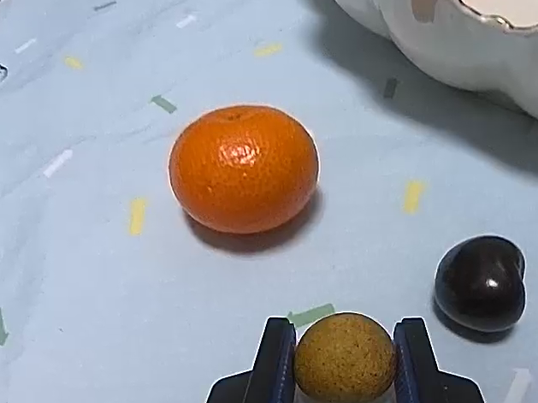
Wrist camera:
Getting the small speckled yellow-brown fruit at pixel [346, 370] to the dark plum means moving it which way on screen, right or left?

right

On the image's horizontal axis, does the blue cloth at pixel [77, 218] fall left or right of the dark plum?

left

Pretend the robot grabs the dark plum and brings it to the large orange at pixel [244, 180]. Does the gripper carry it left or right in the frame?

left

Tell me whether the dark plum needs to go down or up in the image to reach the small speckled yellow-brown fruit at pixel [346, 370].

down

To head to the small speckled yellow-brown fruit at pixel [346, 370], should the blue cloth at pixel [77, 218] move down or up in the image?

down

